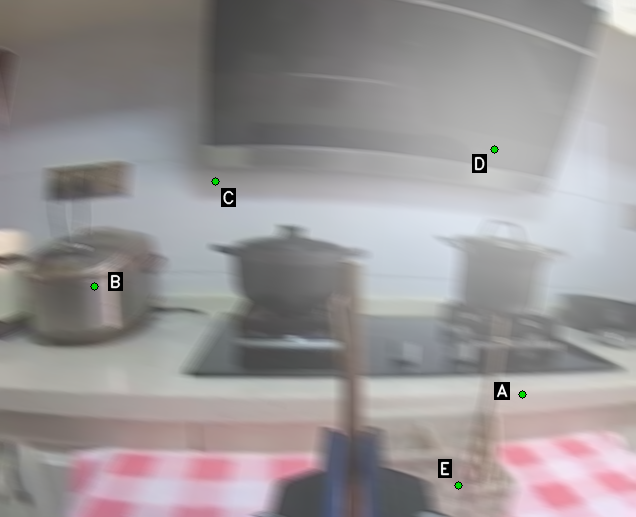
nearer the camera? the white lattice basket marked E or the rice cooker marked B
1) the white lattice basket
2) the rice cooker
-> 1
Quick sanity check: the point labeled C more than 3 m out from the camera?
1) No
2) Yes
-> 1
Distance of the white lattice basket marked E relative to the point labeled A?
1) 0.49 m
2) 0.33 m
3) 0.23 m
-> 2
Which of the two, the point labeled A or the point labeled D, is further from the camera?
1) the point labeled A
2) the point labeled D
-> 2
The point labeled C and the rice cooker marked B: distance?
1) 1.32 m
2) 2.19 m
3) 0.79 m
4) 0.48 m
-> 4
